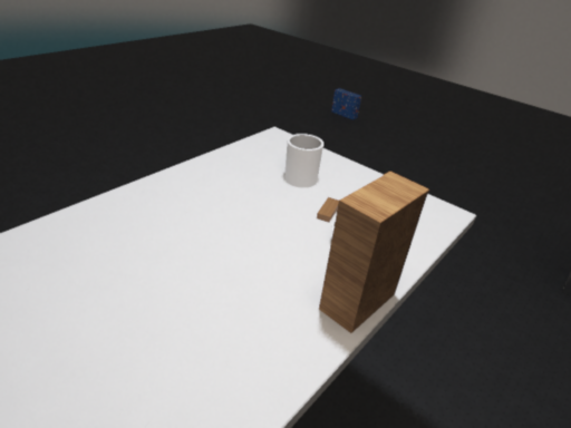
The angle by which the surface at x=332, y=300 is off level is 90 degrees.
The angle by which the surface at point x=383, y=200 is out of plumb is 90 degrees.
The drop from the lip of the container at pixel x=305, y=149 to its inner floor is 9.6 cm.
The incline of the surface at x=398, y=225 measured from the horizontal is 90 degrees.
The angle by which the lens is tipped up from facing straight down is 55 degrees.
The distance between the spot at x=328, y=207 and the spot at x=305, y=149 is 14.5 cm.
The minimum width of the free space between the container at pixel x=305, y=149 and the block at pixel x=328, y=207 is 7.2 cm.
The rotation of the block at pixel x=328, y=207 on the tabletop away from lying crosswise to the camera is 67 degrees.
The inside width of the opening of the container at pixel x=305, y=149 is 7.6 cm.
